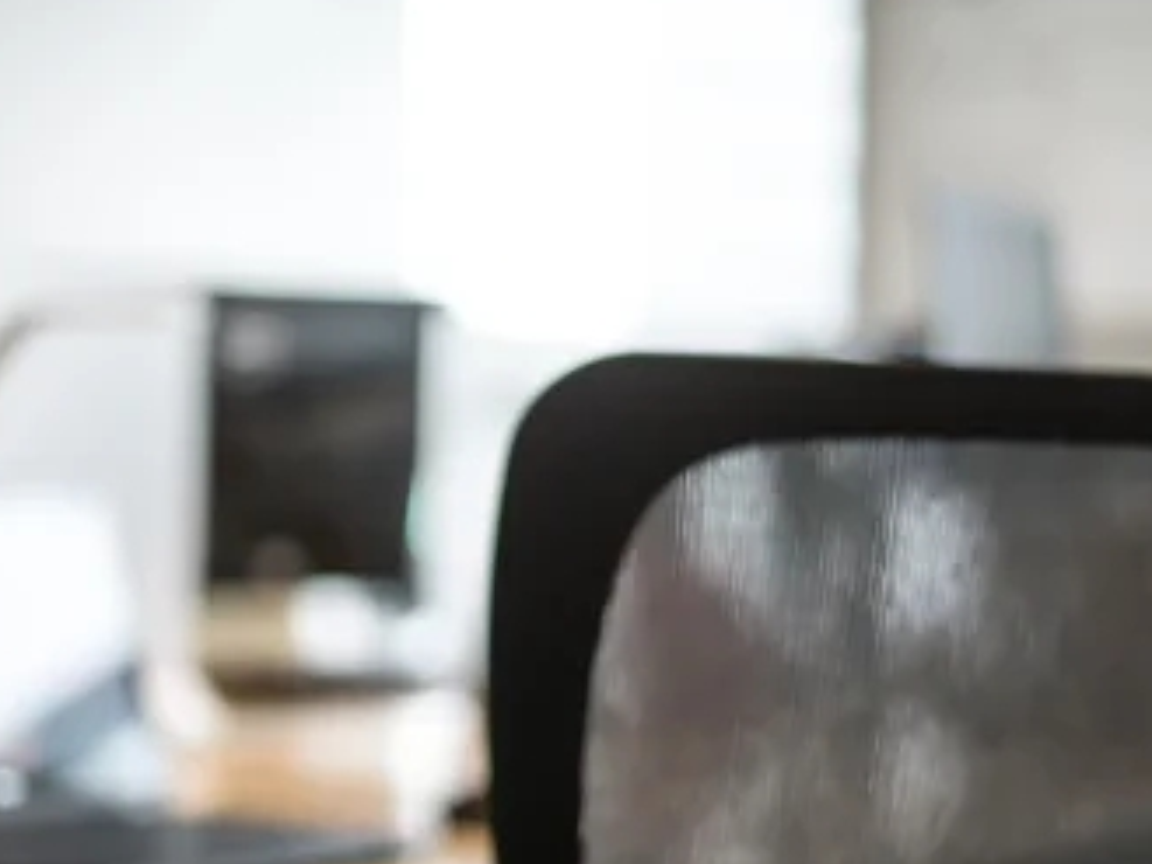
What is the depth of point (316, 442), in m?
2.484
